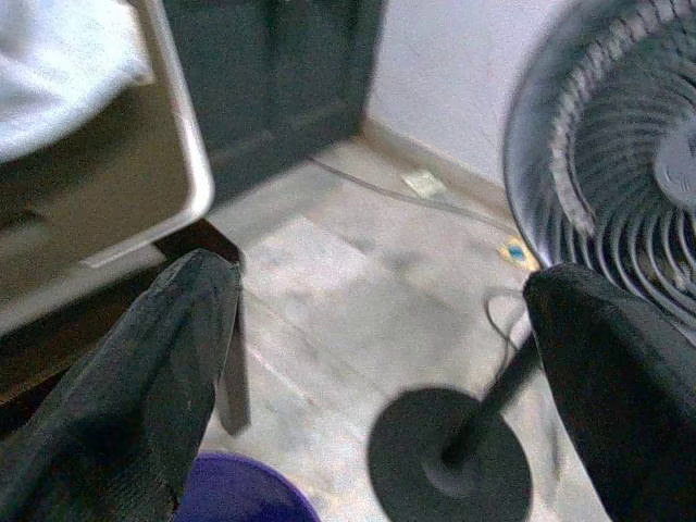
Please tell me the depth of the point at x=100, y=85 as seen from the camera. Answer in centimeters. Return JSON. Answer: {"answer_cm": 25.9}
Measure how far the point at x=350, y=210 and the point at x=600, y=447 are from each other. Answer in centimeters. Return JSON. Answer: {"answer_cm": 117.8}
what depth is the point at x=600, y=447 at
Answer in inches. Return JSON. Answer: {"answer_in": 2.9}
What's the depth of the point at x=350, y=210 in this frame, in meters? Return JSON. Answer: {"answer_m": 1.240}
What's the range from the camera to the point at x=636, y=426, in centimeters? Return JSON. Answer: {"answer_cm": 6.5}
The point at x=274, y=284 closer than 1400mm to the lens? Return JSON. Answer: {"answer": true}
